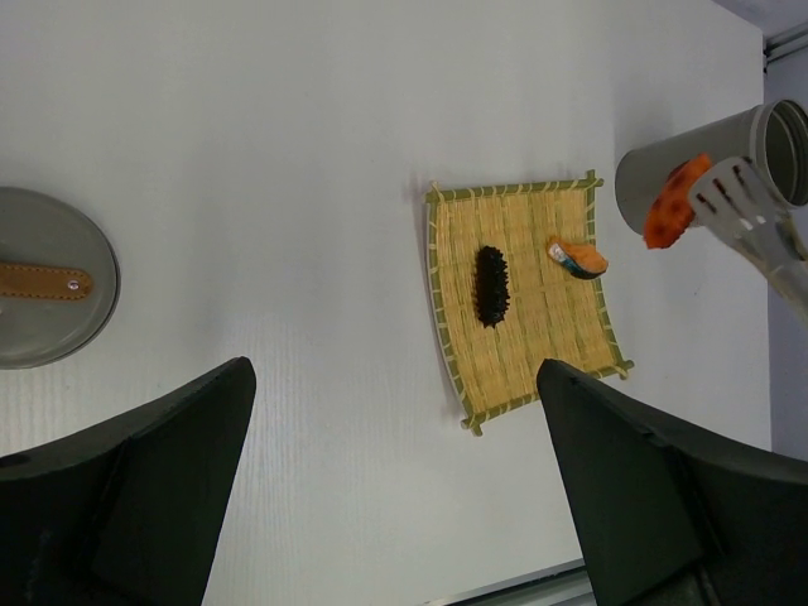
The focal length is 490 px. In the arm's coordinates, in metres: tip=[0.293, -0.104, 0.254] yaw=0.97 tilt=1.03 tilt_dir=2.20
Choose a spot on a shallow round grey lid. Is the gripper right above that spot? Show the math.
Shallow round grey lid: at (43, 232)
Where the gripper would land: (245, 354)
Gap right in the image ≈ -0.124 m
Gap up in the image ≈ 0.074 m
Image right, in the arm's axes = (cos(yaw), sin(yaw)) = (cos(0.97), sin(0.97)) = (0.565, 0.825)
Image up, in the arm's axes = (-sin(yaw), cos(yaw)) = (-0.825, 0.565)
Move = gap right × image right + gap up × image up = -0.124 × (0.565, 0.825) + 0.074 × (-0.825, 0.565) = (-0.131, -0.060) m
New position = tip + move = (0.293, -0.104) + (-0.131, -0.060) = (0.162, -0.164) m
Distance to move = √((-0.131)² + (-0.060)²) = 0.144 m
Lined up (within 0.02 m)? 0.144 ≥ 0.02, so no
